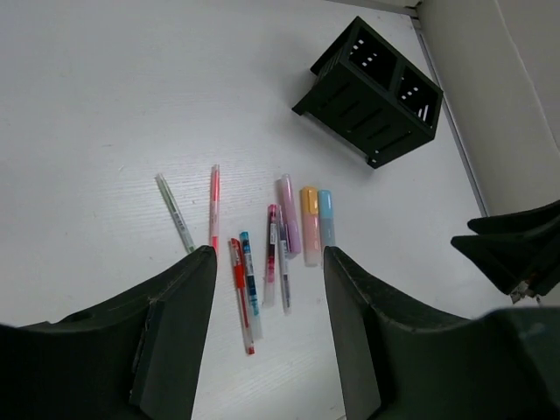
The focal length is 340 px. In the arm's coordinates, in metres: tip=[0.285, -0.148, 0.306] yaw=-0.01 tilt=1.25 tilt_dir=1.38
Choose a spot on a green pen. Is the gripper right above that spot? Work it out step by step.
Green pen: at (162, 184)
Going straight down, the gripper lands at: (163, 298)
Error right in the image ≈ -0.015 m
Error up in the image ≈ 0.139 m
Image right, in the arm's axes = (cos(yaw), sin(yaw)) = (cos(-0.01), sin(-0.01)) = (1.000, -0.010)
Image up, in the arm's axes = (-sin(yaw), cos(yaw)) = (0.010, 1.000)
Move = error right × image right + error up × image up = -0.015 × (1.000, -0.010) + 0.139 × (0.010, 1.000) = (-0.014, 0.139) m
Goal = tip + move = (0.285, -0.148) + (-0.014, 0.139) = (0.271, -0.009) m
Length of the move = √((-0.014)² + 0.139²) = 0.140 m
Lined up (within 0.02 m)? 0.140 ≥ 0.02, so no
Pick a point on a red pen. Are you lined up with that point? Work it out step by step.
Red pen: at (234, 244)
Going straight down, the gripper lands at: (163, 298)
Error right in the image ≈ 0.082 m
Error up in the image ≈ 0.071 m
Image right, in the arm's axes = (cos(yaw), sin(yaw)) = (cos(-0.01), sin(-0.01)) = (1.000, -0.010)
Image up, in the arm's axes = (-sin(yaw), cos(yaw)) = (0.010, 1.000)
Move = error right × image right + error up × image up = 0.082 × (1.000, -0.010) + 0.071 × (0.010, 1.000) = (0.083, 0.070) m
Goal = tip + move = (0.285, -0.148) + (0.083, 0.070) = (0.368, -0.078) m
Length of the move = √(0.083² + 0.070²) = 0.109 m
Lined up (within 0.02 m)? 0.109 ≥ 0.02, so no
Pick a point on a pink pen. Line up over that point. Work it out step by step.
Pink pen: at (289, 201)
Going straight down, the gripper lands at: (163, 298)
Error right in the image ≈ 0.161 m
Error up in the image ≈ 0.141 m
Image right, in the arm's axes = (cos(yaw), sin(yaw)) = (cos(-0.01), sin(-0.01)) = (1.000, -0.010)
Image up, in the arm's axes = (-sin(yaw), cos(yaw)) = (0.010, 1.000)
Move = error right × image right + error up × image up = 0.161 × (1.000, -0.010) + 0.141 × (0.010, 1.000) = (0.162, 0.139) m
Goal = tip + move = (0.285, -0.148) + (0.162, 0.139) = (0.447, -0.009) m
Length of the move = √(0.162² + 0.139²) = 0.213 m
Lined up to begin with (within 0.02 m)? 0.213 ≥ 0.02, so no
